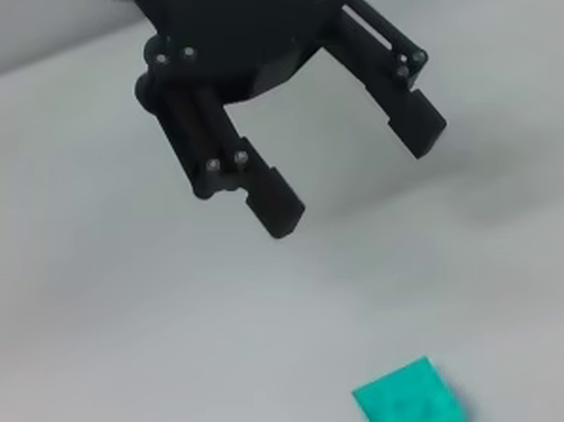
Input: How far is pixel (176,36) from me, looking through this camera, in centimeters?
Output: Maybe 39.9 centimeters.
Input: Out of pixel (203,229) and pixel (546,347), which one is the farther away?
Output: Pixel (203,229), I'd say.
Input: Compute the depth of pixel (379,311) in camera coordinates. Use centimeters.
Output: Close to 47.8 centimeters.
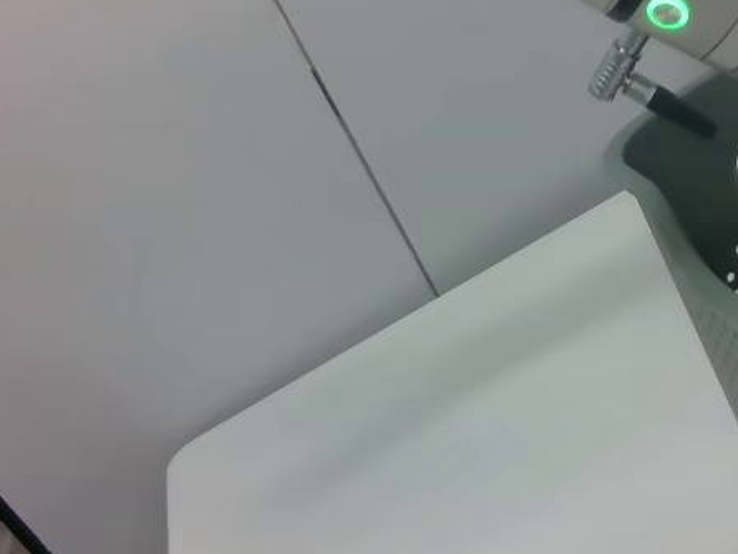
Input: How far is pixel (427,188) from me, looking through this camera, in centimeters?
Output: Maybe 83.9 centimeters.
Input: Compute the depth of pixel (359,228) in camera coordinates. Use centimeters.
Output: Close to 83.8 centimeters.
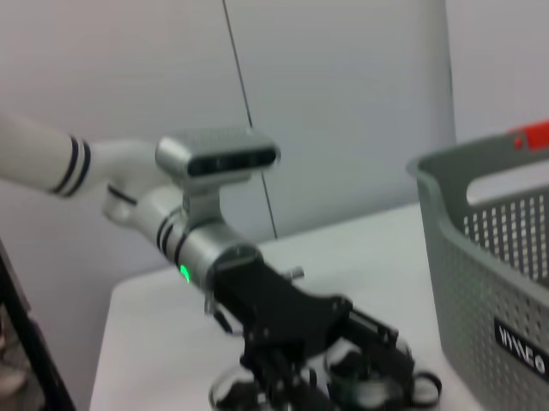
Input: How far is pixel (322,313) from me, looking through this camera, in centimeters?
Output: Maybe 38.8 centimeters.
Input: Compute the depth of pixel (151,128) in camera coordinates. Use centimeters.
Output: Close to 76.0 centimeters.
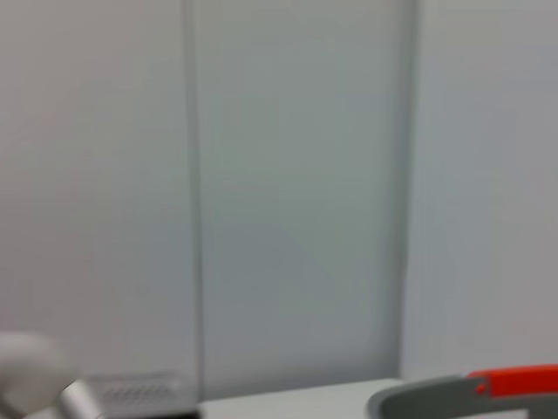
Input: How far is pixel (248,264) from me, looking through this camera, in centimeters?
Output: Maybe 76.3 centimeters.
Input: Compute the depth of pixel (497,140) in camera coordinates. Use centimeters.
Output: Close to 65.7 centimeters.
